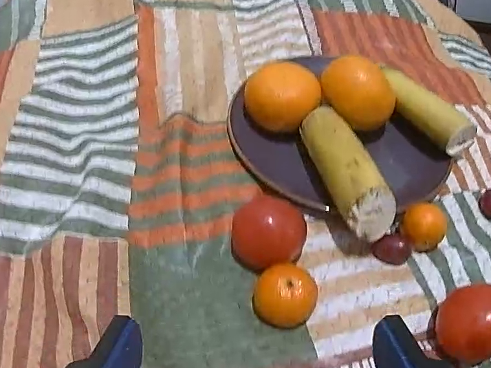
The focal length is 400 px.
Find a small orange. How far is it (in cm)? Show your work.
Pixel: (286, 294)
Edge pixels: (285, 263), (285, 328)
Size in pixels = 328 - 263 = 65 px
Physical size ≈ 3.8 cm
Distance from the camera = focal length · physical size / size in pixels = 400 · 3.8 / 65 = 23.4 cm
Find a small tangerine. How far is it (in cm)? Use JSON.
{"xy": [424, 226], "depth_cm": 25.8}
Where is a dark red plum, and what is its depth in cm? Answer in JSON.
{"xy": [391, 247], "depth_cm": 26.1}
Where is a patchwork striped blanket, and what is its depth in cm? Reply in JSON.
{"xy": [63, 163], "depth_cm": 29.6}
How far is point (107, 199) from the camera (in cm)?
27.4
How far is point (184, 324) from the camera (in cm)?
23.2
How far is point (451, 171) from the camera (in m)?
0.313
